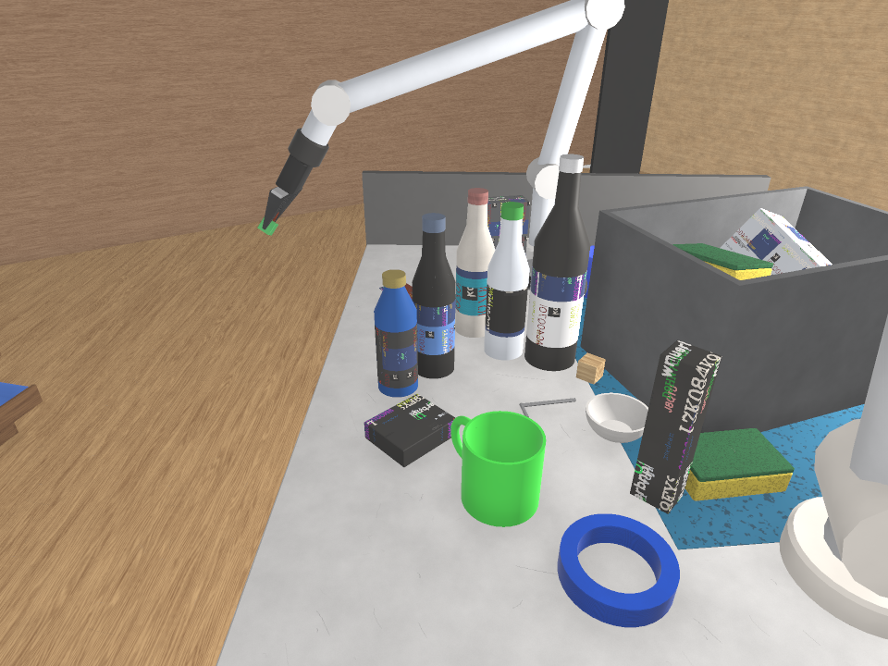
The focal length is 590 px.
camera depth of the hex key at x=544, y=403: 0.793 m
the bottle at x=507, y=289 distance to camera: 0.834 m
the bowl at x=616, y=416 distance to camera: 0.762 m
